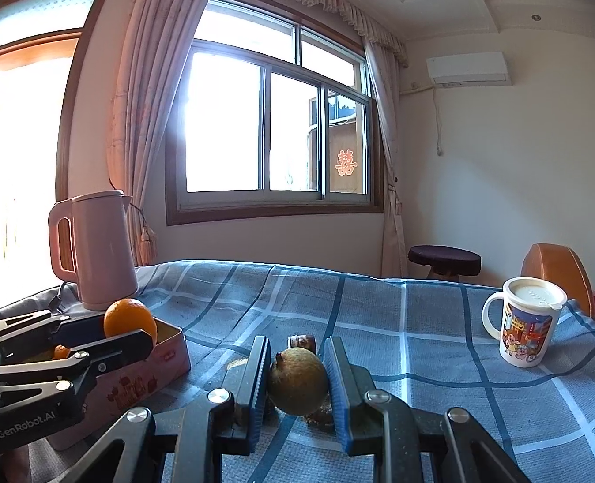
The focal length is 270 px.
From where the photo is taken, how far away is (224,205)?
4.667 ft

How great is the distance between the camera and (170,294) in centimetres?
47.7

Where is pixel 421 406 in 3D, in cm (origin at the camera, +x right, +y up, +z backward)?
(11.8, -15.0, -19.9)

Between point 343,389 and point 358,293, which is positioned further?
point 358,293

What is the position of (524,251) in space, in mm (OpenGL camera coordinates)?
(1883, -13, -1666)

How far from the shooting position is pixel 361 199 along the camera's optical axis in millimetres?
2283

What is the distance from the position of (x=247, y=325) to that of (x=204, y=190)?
1155 millimetres

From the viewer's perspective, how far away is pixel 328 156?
195.3cm

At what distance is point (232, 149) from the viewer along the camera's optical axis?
150.4 cm

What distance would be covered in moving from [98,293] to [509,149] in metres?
2.660

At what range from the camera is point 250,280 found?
48.1cm

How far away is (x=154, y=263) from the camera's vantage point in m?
1.072

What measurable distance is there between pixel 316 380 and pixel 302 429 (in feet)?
0.463

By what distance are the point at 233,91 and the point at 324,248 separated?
4.052 feet

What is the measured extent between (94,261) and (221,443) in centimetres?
52.1

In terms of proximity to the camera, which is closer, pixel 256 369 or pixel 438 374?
pixel 256 369

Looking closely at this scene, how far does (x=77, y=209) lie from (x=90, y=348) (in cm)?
44.8

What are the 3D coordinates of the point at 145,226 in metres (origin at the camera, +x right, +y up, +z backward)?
(-0.658, 0.079, -1.048)

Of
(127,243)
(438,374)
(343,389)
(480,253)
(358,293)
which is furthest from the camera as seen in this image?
(480,253)

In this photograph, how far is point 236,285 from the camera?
0.475 metres

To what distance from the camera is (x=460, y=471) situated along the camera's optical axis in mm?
37

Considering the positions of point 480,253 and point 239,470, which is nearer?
point 239,470

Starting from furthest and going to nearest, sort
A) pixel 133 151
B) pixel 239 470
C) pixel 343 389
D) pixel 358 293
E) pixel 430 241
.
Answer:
pixel 430 241
pixel 133 151
pixel 358 293
pixel 239 470
pixel 343 389
